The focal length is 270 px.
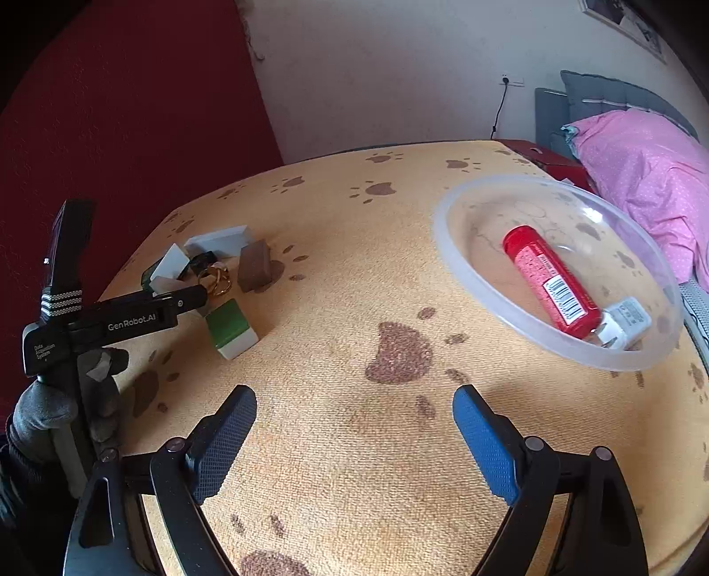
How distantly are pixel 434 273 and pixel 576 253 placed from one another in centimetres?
14.3

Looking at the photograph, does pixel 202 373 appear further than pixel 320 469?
Yes

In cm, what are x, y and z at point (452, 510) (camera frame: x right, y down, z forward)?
(4.4, 9.0, 9.4)

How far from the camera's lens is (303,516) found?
0.10 metres

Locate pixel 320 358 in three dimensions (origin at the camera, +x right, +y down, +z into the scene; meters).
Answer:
(-0.022, 0.029, 0.167)

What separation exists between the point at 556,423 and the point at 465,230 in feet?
0.59

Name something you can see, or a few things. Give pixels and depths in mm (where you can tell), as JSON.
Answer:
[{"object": "table", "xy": [355, 465], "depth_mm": 119}, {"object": "clear bowl", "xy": [460, 248]}]

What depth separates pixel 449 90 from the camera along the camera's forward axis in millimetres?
1048

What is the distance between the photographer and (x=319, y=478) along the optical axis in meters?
0.12

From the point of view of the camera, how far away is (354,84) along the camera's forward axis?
1.08 meters

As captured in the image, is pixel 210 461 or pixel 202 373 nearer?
pixel 210 461

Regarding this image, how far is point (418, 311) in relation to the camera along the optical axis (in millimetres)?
177

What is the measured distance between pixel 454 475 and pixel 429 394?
4.6cm

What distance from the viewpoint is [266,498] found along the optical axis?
4.42 inches

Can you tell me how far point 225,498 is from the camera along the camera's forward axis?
0.11 m

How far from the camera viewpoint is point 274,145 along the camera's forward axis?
1.29m

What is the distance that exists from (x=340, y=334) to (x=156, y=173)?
0.70 m

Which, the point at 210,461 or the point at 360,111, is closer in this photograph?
the point at 210,461
